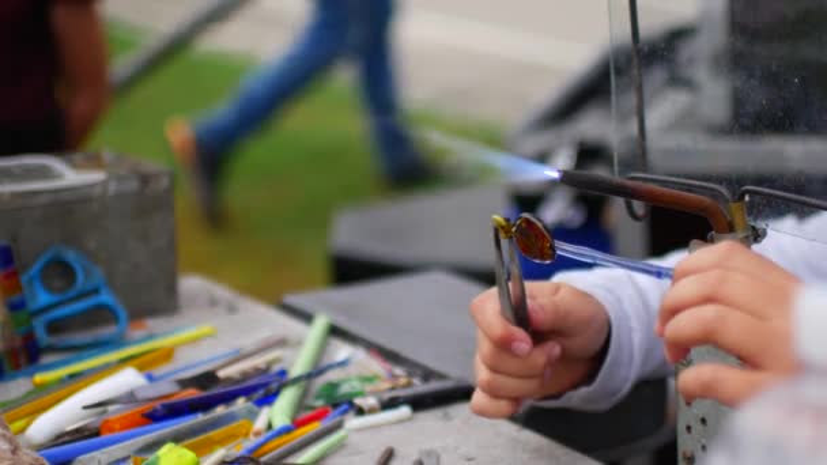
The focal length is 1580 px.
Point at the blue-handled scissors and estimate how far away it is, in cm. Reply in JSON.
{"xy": [70, 299], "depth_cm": 138.2}
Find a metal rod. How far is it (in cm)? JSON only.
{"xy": [650, 196], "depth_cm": 107.1}
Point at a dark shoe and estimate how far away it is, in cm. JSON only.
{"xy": [196, 169], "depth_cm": 334.5}
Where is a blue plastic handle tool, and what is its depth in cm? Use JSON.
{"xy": [212, 397], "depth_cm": 122.3}
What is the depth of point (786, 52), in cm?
112.4
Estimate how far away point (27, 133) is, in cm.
204.1
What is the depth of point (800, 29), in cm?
111.4
